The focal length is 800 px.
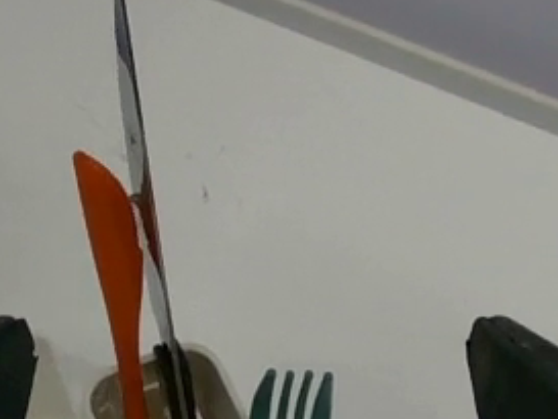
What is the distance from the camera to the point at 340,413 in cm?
39.9

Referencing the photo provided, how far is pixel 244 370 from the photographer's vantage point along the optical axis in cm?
40.2

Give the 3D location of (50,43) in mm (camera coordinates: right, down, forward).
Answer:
(-139, -100, 488)

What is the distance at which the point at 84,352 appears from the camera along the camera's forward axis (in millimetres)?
394

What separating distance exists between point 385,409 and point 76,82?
0.259 metres

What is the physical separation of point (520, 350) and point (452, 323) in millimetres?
321

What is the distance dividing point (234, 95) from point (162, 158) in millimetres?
64

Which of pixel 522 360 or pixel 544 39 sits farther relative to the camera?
pixel 544 39

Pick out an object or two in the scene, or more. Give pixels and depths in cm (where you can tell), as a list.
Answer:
- dark knife (133, 131)
- orange knife (111, 295): 22.1 cm

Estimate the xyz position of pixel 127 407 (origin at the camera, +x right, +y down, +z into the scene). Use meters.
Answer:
(-0.046, 0.061, 0.243)

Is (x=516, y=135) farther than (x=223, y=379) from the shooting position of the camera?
Yes

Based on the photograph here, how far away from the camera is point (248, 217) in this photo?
17.68 inches

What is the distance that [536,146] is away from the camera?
1.665 feet

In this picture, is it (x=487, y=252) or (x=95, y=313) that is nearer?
(x=95, y=313)

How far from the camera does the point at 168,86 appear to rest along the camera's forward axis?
0.487 meters

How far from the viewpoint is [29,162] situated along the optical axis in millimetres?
445

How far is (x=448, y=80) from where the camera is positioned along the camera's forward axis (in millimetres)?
534

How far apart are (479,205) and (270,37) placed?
6.68 inches
